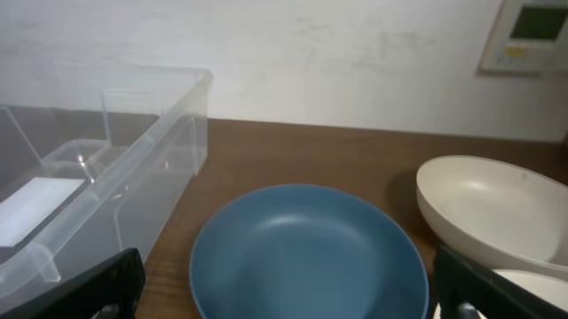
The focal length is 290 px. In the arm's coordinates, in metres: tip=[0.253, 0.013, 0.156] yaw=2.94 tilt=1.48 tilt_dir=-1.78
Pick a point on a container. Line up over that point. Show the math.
Container: pixel (133, 159)
Spot straight below the gripper: below the image
Offset right in the image ≈ -0.111 m
Offset up in the image ≈ 0.123 m
Image right, in the arm's axes = (cos(yaw), sin(yaw)) = (cos(2.94), sin(2.94)) = (-0.980, 0.200)
Image up, in the arm's axes = (-sin(yaw), cos(yaw)) = (-0.200, -0.980)
Move = offset right × image right + offset up × image up = -0.111 × (-0.980, 0.200) + 0.123 × (-0.200, -0.980) = (0.084, -0.143) m
New position = tip + move = (0.253, 0.013) + (0.084, -0.143) = (0.337, -0.130) m
Distance to move = √(0.084² + (-0.143)²) = 0.166 m
Already lined up (within 0.02 m)? 0.166 ≥ 0.02, so no
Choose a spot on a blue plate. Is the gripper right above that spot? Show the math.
Blue plate: pixel (305, 252)
Spot straight below the gripper: below the image
Offset right in the image ≈ 0.034 m
Offset up in the image ≈ 0.157 m
Image right, in the arm's axes = (cos(yaw), sin(yaw)) = (cos(2.94), sin(2.94)) = (-0.980, 0.200)
Image up, in the arm's axes = (-sin(yaw), cos(yaw)) = (-0.200, -0.980)
Move = offset right × image right + offset up × image up = 0.034 × (-0.980, 0.200) + 0.157 × (-0.200, -0.980) = (-0.065, -0.147) m
New position = tip + move = (0.253, 0.013) + (-0.065, -0.147) = (0.188, -0.134) m
Distance to move = √((-0.065)² + (-0.147)²) = 0.161 m
Lined up (within 0.02 m)? 0.161 ≥ 0.02, so no
